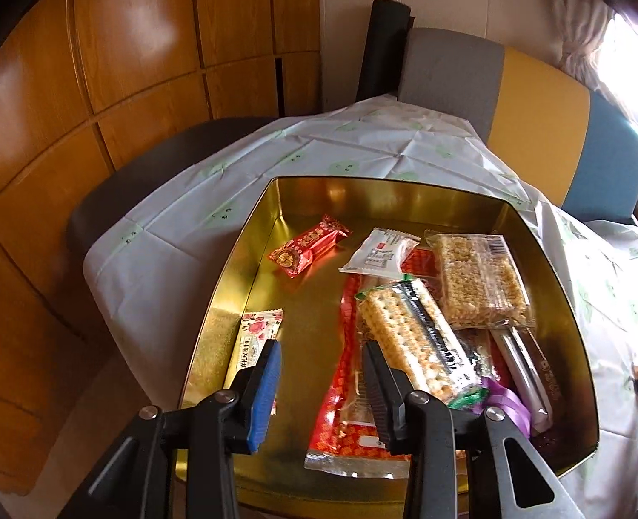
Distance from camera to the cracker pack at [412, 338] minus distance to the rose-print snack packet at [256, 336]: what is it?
-0.032 m
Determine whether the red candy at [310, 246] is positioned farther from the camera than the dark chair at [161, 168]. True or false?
false
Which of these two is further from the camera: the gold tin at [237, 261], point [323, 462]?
the gold tin at [237, 261]
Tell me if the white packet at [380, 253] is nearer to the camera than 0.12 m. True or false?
false
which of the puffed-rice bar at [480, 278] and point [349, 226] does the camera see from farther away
point [349, 226]
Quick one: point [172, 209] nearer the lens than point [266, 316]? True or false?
false
